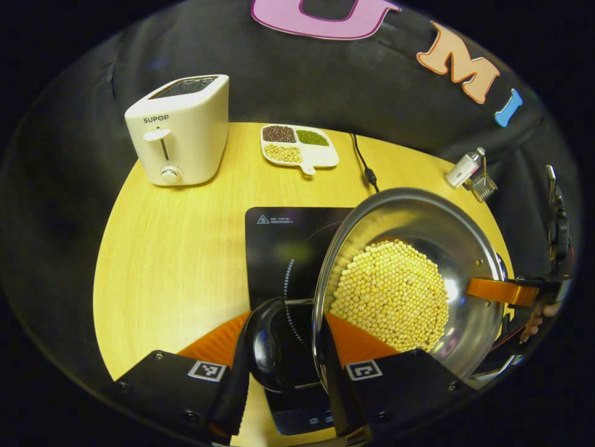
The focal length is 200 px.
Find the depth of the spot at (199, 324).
Depth: 18.3 centimeters.
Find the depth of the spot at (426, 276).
Depth: 20.8 centimeters.
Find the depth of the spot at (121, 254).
Depth: 19.3 centimeters.
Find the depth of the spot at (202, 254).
Depth: 23.2 centimeters.
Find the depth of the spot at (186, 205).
Depth: 26.3 centimeters.
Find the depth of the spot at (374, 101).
Depth: 39.1 centimeters.
